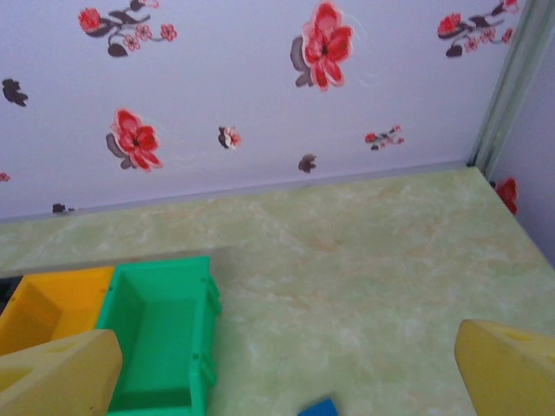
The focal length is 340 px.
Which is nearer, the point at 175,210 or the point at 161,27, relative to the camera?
the point at 161,27

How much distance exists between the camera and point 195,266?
16.22 inches

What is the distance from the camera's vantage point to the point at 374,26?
17.85 inches

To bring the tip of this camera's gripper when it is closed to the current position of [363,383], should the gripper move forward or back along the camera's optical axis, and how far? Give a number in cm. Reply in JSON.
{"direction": "forward", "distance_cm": 27.5}

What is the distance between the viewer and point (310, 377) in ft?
1.240

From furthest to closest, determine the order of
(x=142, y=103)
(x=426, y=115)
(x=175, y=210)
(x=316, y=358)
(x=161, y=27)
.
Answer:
1. (x=175, y=210)
2. (x=426, y=115)
3. (x=142, y=103)
4. (x=161, y=27)
5. (x=316, y=358)

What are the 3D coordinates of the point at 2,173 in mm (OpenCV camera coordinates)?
(-488, -61, 587)

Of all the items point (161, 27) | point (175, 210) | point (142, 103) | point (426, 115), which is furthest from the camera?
point (175, 210)

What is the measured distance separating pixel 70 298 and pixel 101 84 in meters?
0.305

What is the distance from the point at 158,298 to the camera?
1.503 feet

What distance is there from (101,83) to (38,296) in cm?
30.6

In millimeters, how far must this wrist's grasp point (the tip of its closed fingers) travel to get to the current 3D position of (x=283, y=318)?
355

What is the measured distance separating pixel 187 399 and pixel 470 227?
447 mm

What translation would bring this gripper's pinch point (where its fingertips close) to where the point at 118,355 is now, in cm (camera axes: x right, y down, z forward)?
(-4.7, 0.5, 0.1)

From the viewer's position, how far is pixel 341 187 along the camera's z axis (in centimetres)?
58.9

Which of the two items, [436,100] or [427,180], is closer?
[436,100]

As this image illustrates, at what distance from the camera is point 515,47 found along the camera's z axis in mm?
472

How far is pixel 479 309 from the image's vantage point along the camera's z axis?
410 millimetres

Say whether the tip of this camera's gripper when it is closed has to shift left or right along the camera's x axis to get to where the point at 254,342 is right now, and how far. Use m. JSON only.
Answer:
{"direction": "left", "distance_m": 0.033}

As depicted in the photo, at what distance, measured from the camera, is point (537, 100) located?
1.561 feet

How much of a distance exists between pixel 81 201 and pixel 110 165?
11.6cm

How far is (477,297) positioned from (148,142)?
536mm

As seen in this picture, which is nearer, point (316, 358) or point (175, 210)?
point (316, 358)

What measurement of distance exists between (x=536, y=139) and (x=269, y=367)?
0.491 meters

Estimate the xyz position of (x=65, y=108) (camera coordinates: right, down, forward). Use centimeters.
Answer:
(-32.8, -15.3, 51.1)

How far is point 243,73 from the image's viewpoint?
0.489 m

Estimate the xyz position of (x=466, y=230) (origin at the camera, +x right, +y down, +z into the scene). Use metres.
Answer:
(0.275, 0.033, 0.495)
